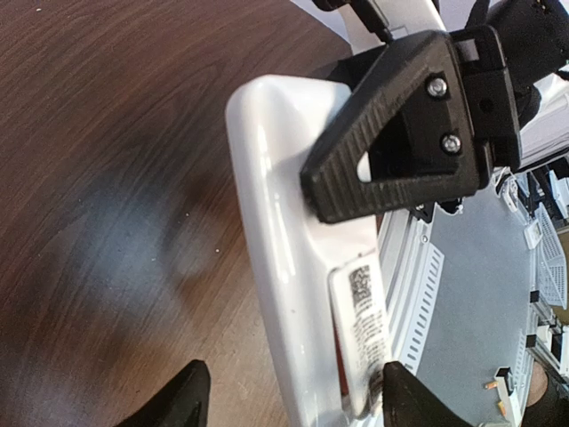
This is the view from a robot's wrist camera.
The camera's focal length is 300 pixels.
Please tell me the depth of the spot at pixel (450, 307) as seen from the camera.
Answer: Approx. 386 mm.
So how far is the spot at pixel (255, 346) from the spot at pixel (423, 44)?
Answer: Approx. 253 mm.
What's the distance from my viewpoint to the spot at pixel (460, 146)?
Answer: Approx. 96 mm.
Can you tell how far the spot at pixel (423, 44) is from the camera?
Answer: Approx. 81 mm.
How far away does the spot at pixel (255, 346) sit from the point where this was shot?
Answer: Approx. 252 mm.
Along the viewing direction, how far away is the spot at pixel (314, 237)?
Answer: Approx. 79 mm.
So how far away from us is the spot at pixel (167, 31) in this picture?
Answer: Approx. 302 mm.
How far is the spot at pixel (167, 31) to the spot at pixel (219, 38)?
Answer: Approx. 69 mm.
